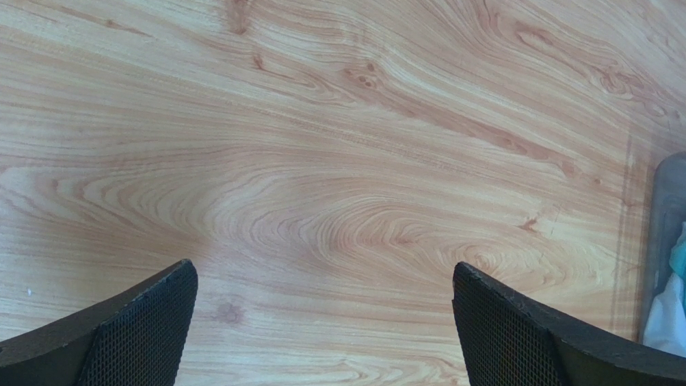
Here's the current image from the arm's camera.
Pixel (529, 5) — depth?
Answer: 38.5 centimeters
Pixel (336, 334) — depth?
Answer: 27.5 centimeters
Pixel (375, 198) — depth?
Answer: 29.4 centimeters
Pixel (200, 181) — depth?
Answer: 23.3 centimeters
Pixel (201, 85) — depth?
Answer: 23.5 centimeters
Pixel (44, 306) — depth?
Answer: 19.3 centimeters
